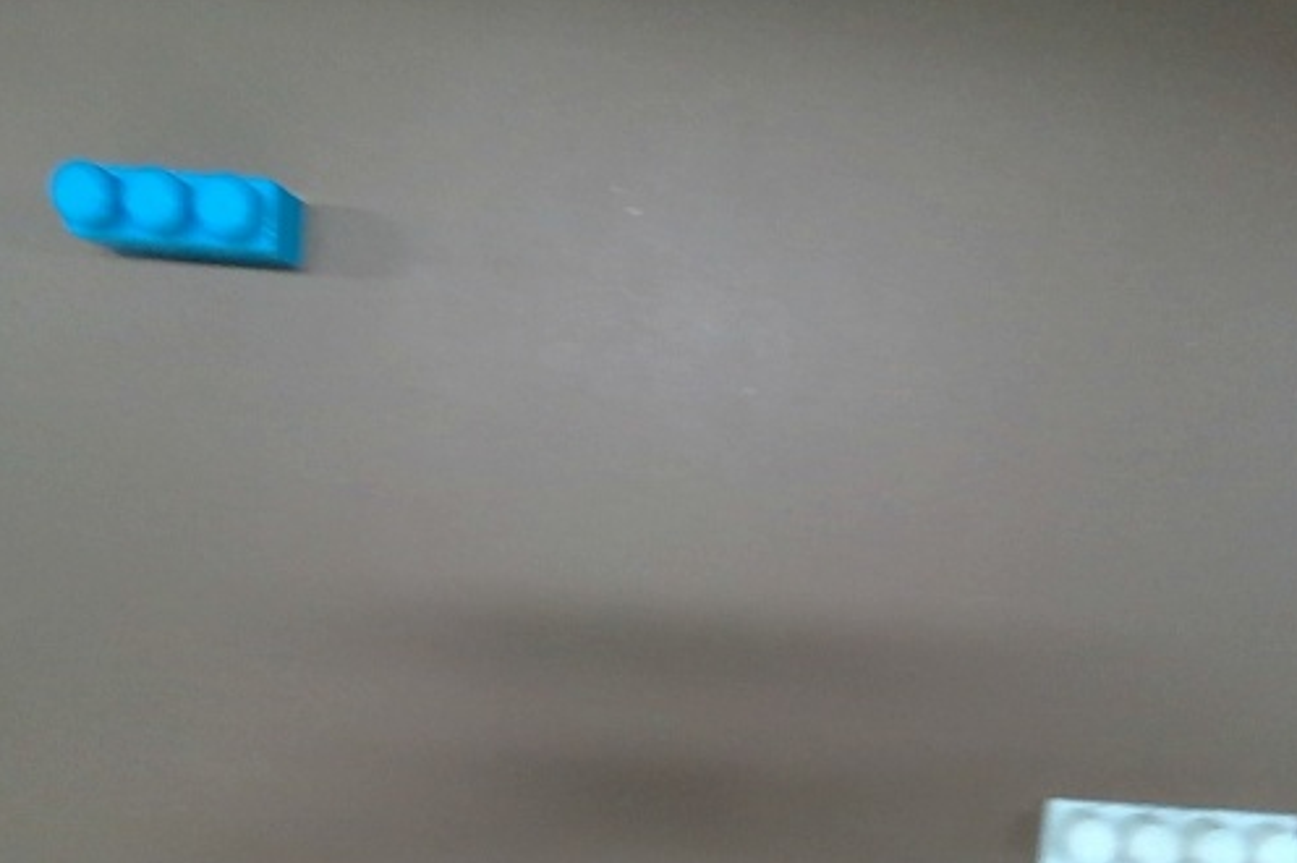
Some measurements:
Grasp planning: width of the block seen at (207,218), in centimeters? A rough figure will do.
4 cm.

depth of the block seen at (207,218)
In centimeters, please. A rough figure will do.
44 cm.

